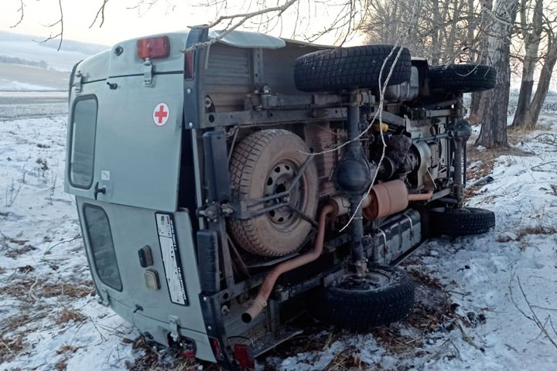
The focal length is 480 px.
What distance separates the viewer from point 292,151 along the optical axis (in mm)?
3148

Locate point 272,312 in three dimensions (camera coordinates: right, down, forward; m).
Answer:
(-0.04, 0.89, 3.38)

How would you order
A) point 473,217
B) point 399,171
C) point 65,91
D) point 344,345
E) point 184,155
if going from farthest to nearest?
point 65,91, point 473,217, point 399,171, point 344,345, point 184,155

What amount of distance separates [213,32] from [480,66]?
133 inches

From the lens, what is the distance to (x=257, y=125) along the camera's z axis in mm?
3096

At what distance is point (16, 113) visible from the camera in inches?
538

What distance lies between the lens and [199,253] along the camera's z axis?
2.81m

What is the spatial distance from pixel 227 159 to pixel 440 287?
258cm

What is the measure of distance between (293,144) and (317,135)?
0.58m

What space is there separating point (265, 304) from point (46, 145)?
27.1 feet

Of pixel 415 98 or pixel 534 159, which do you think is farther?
pixel 534 159

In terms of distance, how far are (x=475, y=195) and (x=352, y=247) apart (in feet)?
14.8

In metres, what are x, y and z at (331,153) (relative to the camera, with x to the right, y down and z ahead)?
(0.42, -0.25, 3.84)

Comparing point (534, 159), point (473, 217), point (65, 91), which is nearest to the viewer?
point (473, 217)

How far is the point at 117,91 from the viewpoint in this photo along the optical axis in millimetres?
3111

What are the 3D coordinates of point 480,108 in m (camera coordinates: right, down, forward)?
(6.97, -2.65, 16.64)

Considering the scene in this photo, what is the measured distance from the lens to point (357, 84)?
3.14m

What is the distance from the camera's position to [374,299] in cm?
332

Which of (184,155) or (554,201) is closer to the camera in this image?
(184,155)

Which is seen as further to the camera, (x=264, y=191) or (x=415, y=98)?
(x=415, y=98)

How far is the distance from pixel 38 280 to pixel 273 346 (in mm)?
3160

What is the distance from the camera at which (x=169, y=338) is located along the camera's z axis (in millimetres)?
3293

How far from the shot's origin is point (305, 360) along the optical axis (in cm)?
329
